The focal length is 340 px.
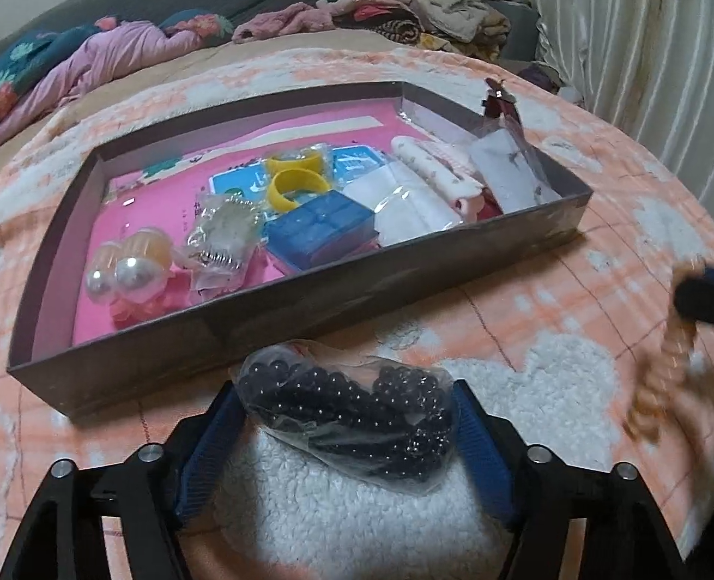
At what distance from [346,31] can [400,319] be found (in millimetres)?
1408

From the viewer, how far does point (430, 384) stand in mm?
104

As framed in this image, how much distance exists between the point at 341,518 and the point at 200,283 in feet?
0.34

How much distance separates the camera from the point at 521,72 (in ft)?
3.84

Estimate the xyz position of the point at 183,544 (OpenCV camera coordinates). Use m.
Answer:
(-0.058, 0.086, 0.078)

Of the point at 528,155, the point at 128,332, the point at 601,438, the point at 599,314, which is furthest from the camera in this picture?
the point at 528,155

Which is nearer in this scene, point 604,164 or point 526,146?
point 526,146

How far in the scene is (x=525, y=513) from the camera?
55mm

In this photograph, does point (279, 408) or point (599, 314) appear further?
point (599, 314)

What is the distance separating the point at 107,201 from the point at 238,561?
25.6cm

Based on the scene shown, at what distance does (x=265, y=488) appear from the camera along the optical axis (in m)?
0.10

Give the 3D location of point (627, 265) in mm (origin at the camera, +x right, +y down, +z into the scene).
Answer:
(186, -19, 175)

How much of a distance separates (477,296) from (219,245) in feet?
0.40

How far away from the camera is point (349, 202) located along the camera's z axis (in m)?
0.15

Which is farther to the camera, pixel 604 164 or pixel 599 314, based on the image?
pixel 604 164

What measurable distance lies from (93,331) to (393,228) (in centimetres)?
15.7

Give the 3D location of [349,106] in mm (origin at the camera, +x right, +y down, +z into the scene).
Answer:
(-6, -178, 290)

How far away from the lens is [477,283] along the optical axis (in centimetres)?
15.9

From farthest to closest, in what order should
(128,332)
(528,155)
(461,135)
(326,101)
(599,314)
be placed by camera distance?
1. (326,101)
2. (461,135)
3. (528,155)
4. (599,314)
5. (128,332)

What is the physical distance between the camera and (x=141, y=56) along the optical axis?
2.787 feet

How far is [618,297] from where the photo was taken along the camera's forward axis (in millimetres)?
158

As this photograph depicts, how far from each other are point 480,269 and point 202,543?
16.4 cm

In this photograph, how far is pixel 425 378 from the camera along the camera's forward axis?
0.10 metres
